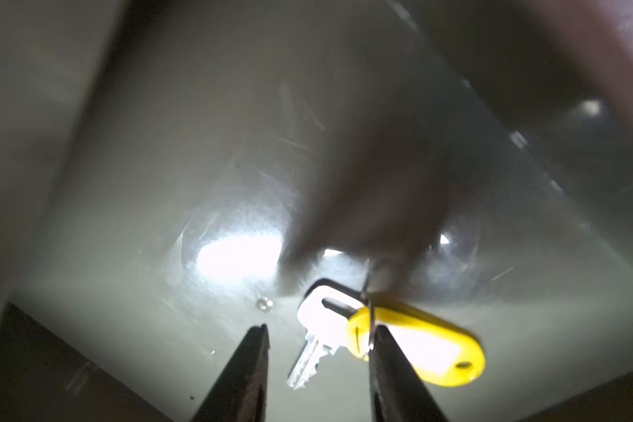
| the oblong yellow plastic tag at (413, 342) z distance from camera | 10.1 centimeters. |
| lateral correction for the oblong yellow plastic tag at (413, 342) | Right. |
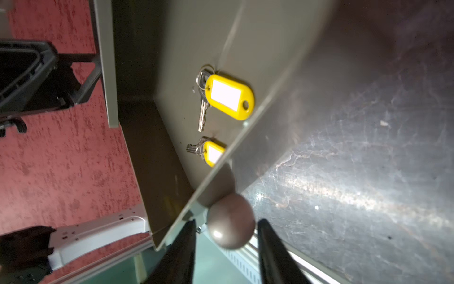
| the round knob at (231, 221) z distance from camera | 8.2 centimeters. |
